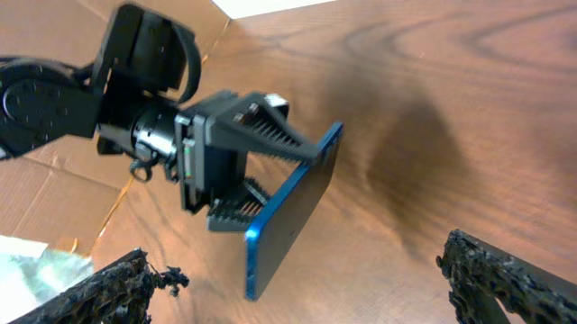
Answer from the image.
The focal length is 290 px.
Depth estimate for the point at (209, 193), please. Answer in a sentence.

The point at (209, 193) sits 26.5 cm from the camera.

Which is closest to the camera between the point at (393, 112) and the point at (402, 267)? Answer in a sentence.

Comparing how far the point at (393, 112) and the point at (402, 267) are from the camera, the nearer is the point at (402, 267).

What is the depth separation between the point at (100, 289) and the point at (403, 248), the farther of the two? Answer in a sentence.

The camera's distance to the point at (403, 248) is greater than its distance to the point at (100, 289) by 21.3 cm.

